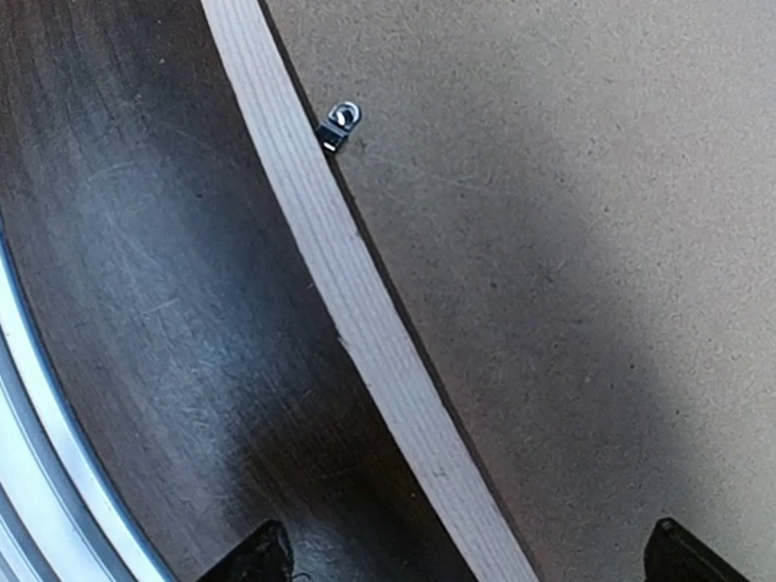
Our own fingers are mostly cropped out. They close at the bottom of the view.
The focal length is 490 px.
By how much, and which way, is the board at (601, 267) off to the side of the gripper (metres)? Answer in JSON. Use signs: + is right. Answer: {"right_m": 0.042}
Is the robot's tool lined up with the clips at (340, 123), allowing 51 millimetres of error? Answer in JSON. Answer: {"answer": false}
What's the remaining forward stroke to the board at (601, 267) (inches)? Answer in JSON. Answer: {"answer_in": 3.1}
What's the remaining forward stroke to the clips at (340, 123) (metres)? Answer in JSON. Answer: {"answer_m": 0.076}
